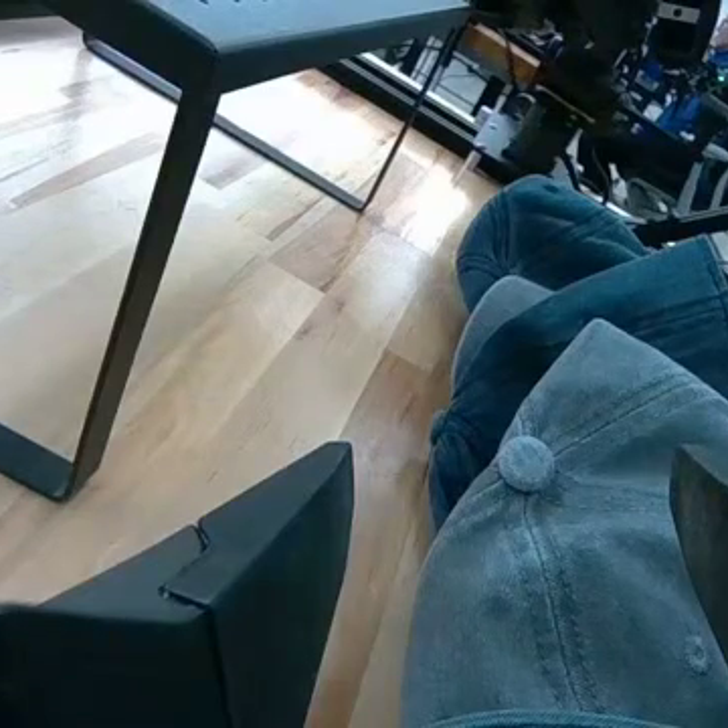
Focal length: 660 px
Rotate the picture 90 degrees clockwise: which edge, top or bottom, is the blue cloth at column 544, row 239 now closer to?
bottom

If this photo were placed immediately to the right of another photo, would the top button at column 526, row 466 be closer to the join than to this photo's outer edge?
no

